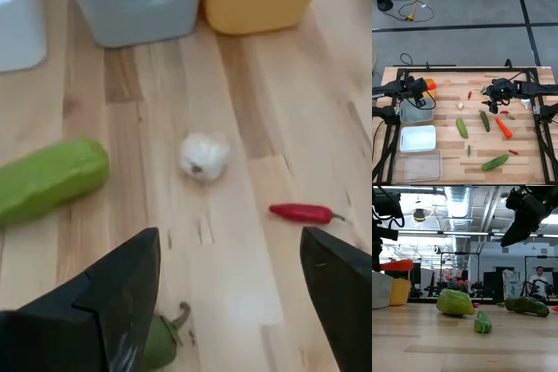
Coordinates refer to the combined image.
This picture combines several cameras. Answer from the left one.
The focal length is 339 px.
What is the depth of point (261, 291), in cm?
27.0
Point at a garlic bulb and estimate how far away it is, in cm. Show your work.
Position in the image: (204, 155)
Endpoints: (179, 148), (225, 165)
Size in pixels = √((225 − 179)² + (165 − 148)²) = 49 px
True size ≈ 4.2 cm
Depth = focal length × true size / size in pixels = 339 × 4.2 / 49 = 29.1 cm
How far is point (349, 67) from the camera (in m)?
0.387
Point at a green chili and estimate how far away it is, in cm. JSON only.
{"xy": [161, 337], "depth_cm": 22.5}
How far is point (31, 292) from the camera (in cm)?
26.3
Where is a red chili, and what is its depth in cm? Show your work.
Position in the image: (305, 213)
Endpoints: (269, 209), (346, 218)
Size in pixels = √((346 − 269)² + (218 − 209)²) = 78 px
True size ≈ 7.1 cm
Depth = focal length × true size / size in pixels = 339 × 7.1 / 78 = 30.9 cm
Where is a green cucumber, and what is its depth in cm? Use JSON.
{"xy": [32, 184], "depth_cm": 26.1}
